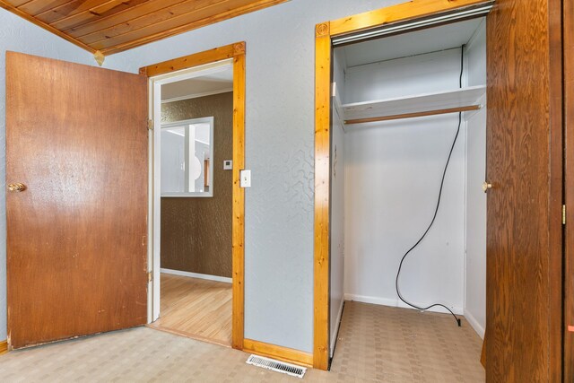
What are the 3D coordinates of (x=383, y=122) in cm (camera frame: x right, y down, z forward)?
(90, -64, 218)

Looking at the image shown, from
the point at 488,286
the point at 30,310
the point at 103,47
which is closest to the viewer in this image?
the point at 488,286

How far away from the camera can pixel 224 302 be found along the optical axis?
229 cm

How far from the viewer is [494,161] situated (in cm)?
114

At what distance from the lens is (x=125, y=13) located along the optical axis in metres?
1.56

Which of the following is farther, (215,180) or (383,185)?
(215,180)

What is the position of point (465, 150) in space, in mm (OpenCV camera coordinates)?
(1497, -347, 1969)

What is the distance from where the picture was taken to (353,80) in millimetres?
2293

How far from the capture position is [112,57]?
6.55 feet

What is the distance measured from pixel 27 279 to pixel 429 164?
3102mm

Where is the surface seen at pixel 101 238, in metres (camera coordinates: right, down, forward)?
(-1.34, 0.34, 1.70)

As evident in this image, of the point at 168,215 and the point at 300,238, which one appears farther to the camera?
the point at 168,215

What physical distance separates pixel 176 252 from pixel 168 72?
2.21 m

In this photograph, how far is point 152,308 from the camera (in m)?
1.89

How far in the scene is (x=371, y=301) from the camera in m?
2.22

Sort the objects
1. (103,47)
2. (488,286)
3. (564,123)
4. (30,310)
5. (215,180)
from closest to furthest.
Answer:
(564,123) < (488,286) < (30,310) < (103,47) < (215,180)

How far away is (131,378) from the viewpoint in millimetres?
1285

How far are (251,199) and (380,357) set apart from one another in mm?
1283

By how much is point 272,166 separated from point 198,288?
1943 mm

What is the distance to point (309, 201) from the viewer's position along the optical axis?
1400 millimetres

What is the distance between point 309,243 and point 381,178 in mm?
1186

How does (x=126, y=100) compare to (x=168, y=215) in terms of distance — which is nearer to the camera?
(x=126, y=100)

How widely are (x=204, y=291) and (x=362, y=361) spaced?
179cm
